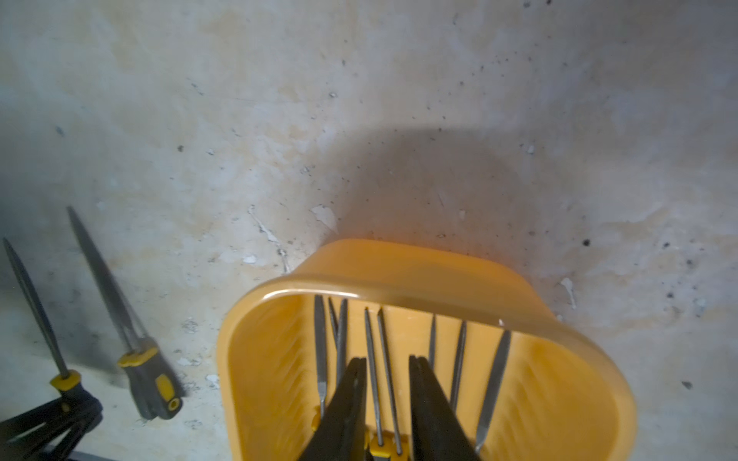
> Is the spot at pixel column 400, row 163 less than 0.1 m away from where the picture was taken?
No.
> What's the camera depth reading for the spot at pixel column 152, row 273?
0.192 m.
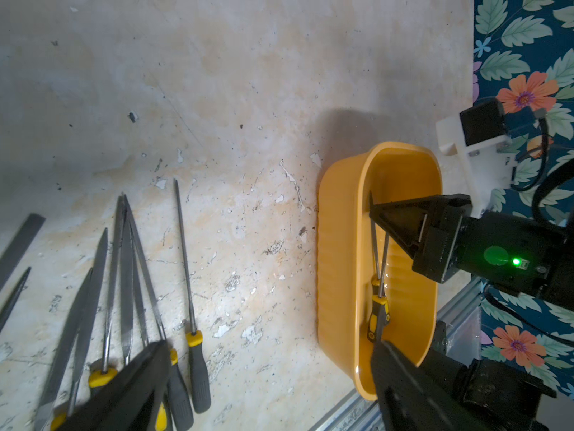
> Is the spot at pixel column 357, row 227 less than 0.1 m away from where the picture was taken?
No.
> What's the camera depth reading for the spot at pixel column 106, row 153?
0.159 m.
